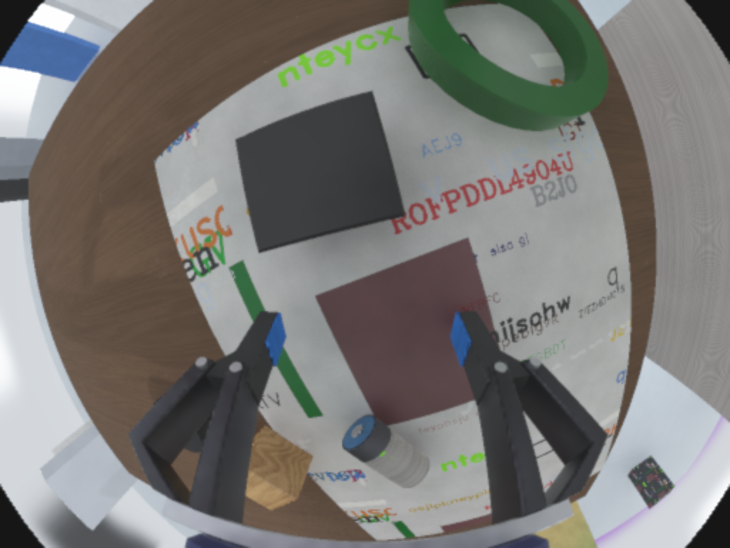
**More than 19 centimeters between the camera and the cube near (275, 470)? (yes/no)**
No.

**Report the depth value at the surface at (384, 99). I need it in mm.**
Looks like 103 millimeters.

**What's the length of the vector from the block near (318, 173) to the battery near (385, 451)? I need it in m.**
roughly 0.133 meters

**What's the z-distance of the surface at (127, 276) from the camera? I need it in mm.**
The depth is 143 millimeters.

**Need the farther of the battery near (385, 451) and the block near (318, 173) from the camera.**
The farther one is the battery.

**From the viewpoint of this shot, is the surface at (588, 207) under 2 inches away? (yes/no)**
No.

